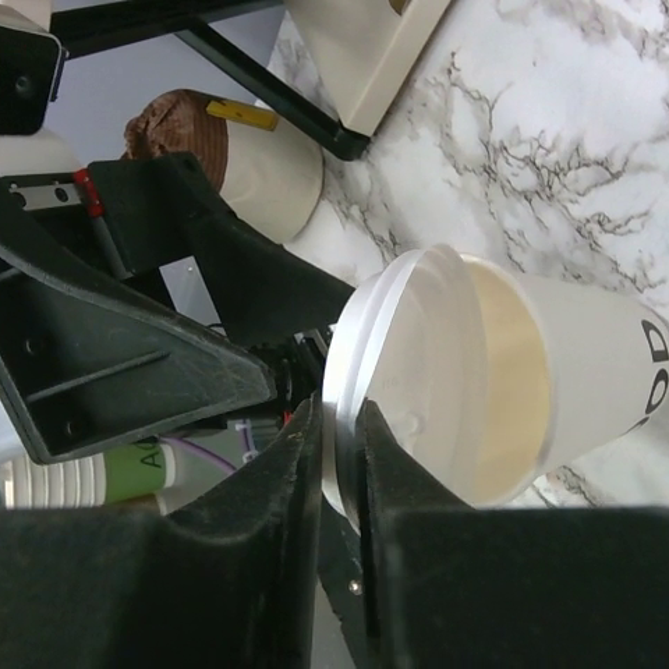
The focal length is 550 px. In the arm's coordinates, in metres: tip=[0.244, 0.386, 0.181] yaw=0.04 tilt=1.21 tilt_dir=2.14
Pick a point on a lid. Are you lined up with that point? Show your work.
Lid: pixel (409, 337)
Where the gripper would land if lowered vertically: (644, 393)
Offset right in the image ≈ 0.015 m, ignoring height (the point only appears left of the landing spot because of the viewpoint)
Offset up in the image ≈ 0.018 m
Image right, in the arm's axes = (cos(yaw), sin(yaw)) = (cos(0.04), sin(0.04)) = (0.999, 0.040)
Image up, in the arm's axes = (-sin(yaw), cos(yaw)) = (-0.040, 0.999)
Move = offset right × image right + offset up × image up = 0.015 × (0.999, 0.040) + 0.018 × (-0.040, 0.999) = (0.014, 0.019) m
Target = tip + move = (0.244, 0.386) + (0.014, 0.019) = (0.258, 0.405) m
Distance to move = √(0.014² + 0.019²) = 0.024 m
Lined up (within 0.02 m)? 0.024 ≥ 0.02, so no
